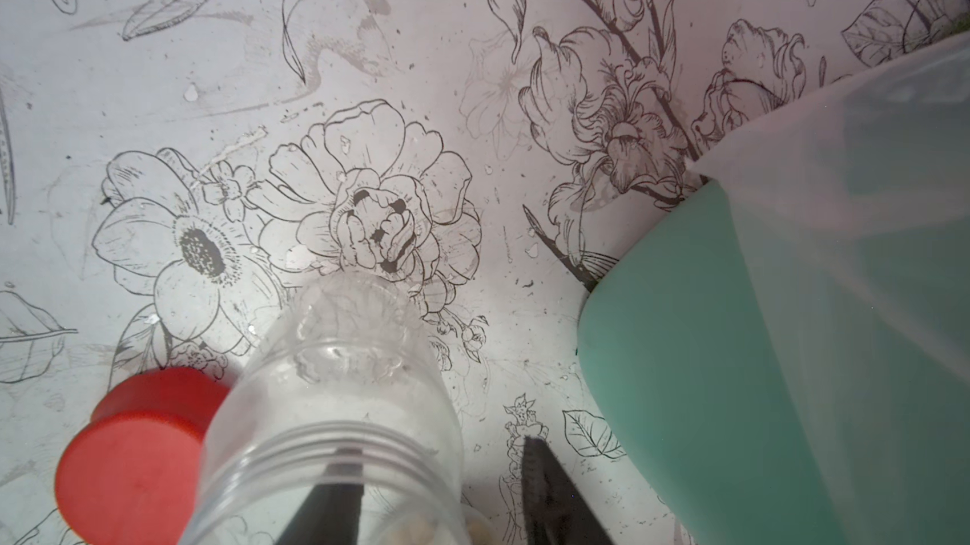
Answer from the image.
<question>lateral delta fingertips to the red lid
Report lengths in millimetres.</question>
<answer>Left: 133 mm.</answer>
<question>What advance is still needed to bring the fingertips level with the red lid in millimetres?</question>
<answer>41 mm.</answer>
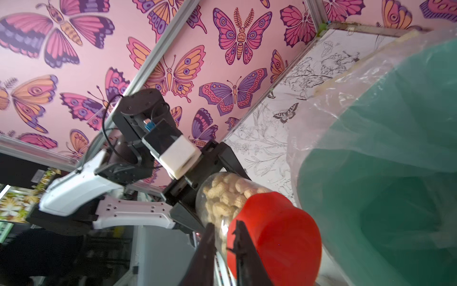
<question>lateral delta fingertips to the red lid
Report lengths in millimetres.</question>
<answer>Right: 33 mm.</answer>
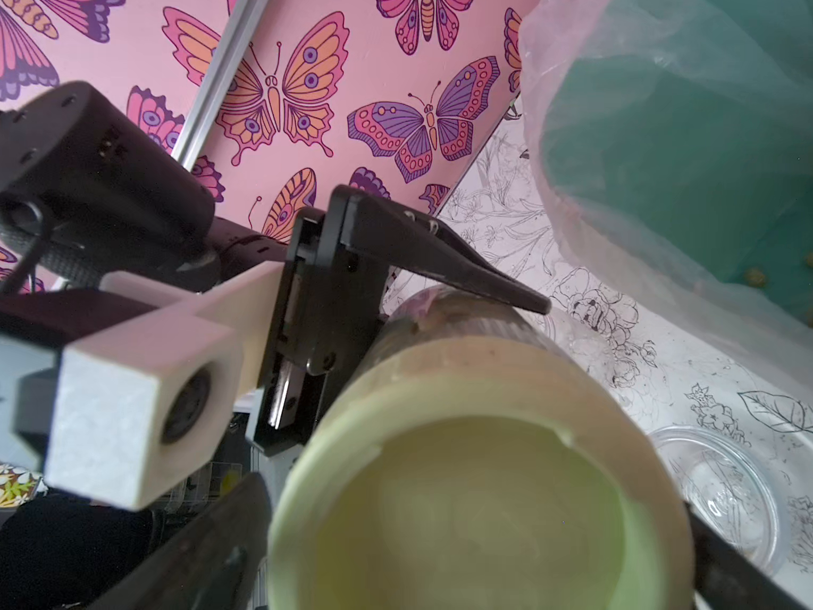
<question>lateral delta fingertips to the lid at (718, 475)
Report lengths in millimetres.</question>
<answer>Right: 220 mm.</answer>
